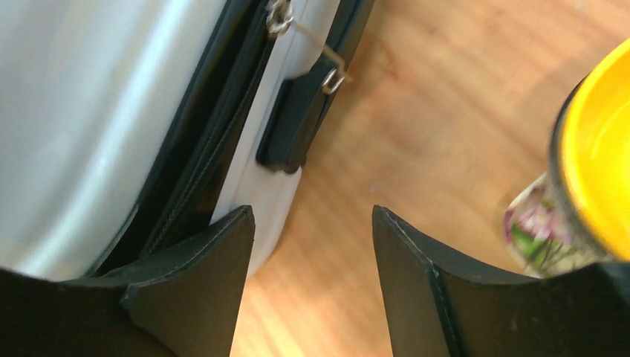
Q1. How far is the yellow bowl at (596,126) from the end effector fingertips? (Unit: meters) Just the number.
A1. 0.136

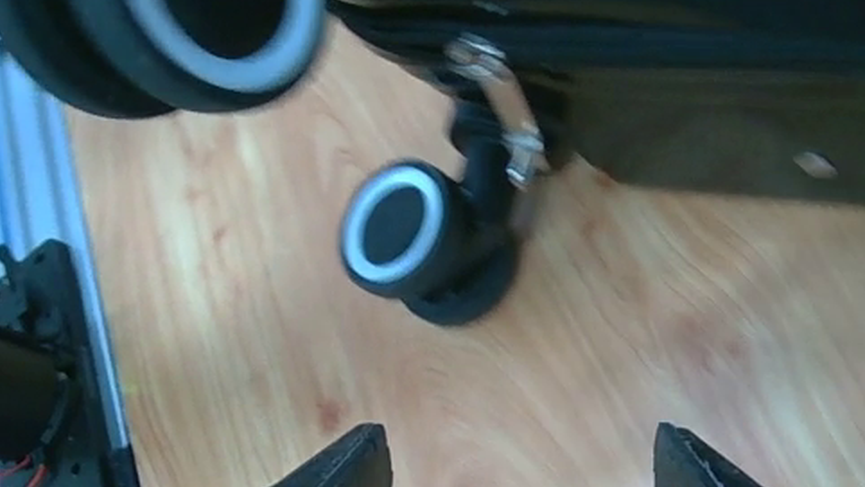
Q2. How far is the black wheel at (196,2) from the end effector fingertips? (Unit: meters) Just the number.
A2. 0.105

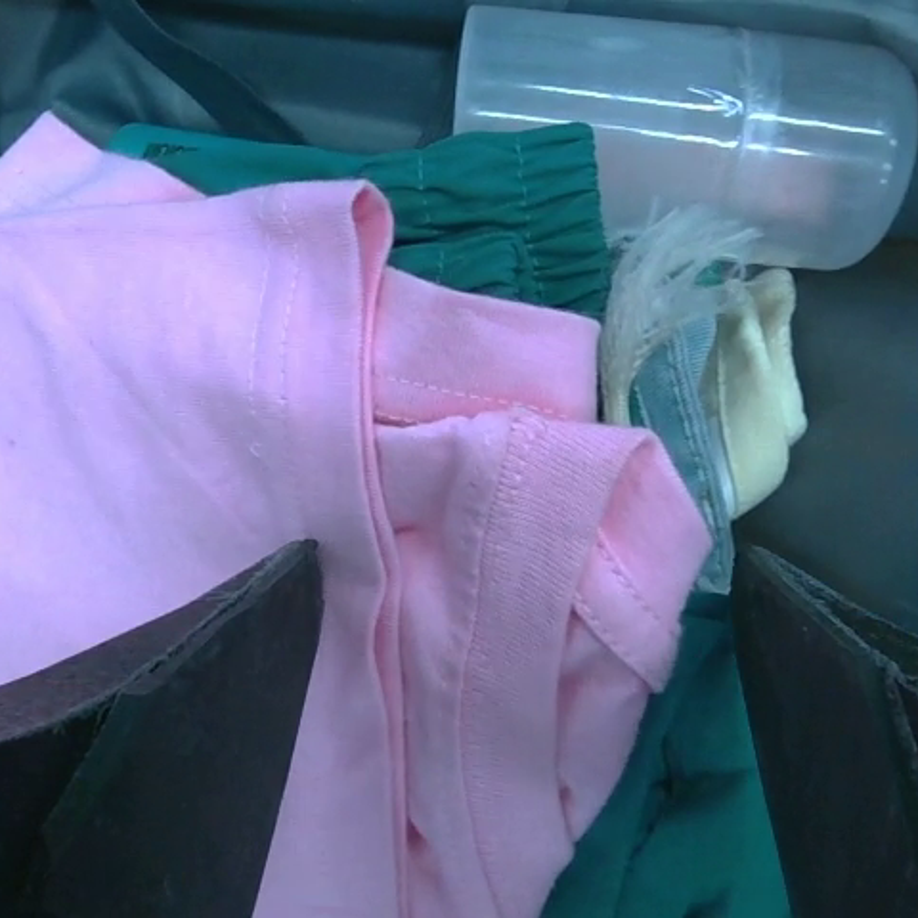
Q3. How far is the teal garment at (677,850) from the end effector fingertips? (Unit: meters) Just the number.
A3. 0.062

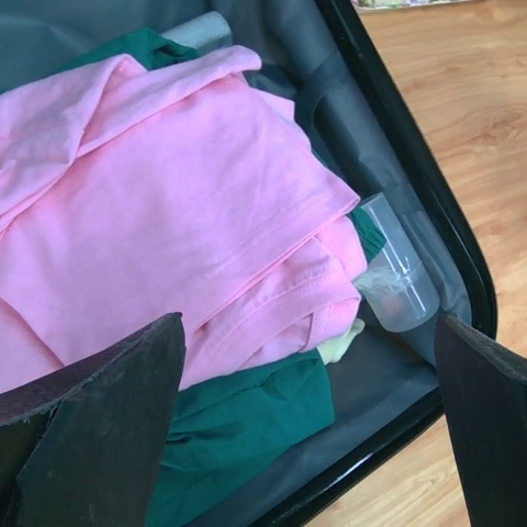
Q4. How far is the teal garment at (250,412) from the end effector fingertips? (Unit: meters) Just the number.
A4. 0.136

